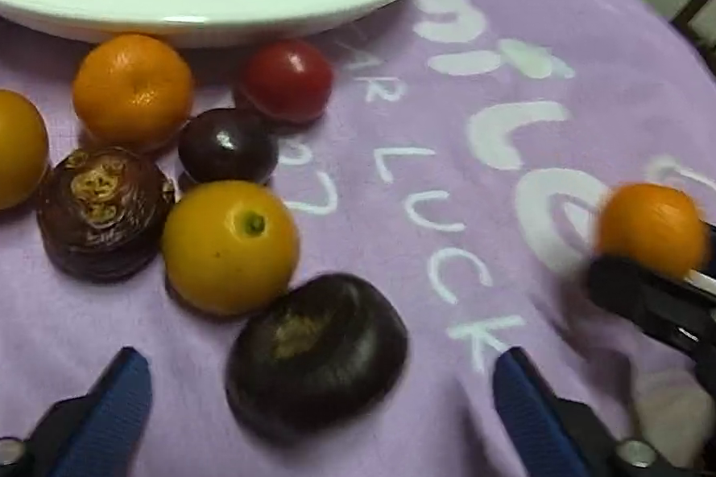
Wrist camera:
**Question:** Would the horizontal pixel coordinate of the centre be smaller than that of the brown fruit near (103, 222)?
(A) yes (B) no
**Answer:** B

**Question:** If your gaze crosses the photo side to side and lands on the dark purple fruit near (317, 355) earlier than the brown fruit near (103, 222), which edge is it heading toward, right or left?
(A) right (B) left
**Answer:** B

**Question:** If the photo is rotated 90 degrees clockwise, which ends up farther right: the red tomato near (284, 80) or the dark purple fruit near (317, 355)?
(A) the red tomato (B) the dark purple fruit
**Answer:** A

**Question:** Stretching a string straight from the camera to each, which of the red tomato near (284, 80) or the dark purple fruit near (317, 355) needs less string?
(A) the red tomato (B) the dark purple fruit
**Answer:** B

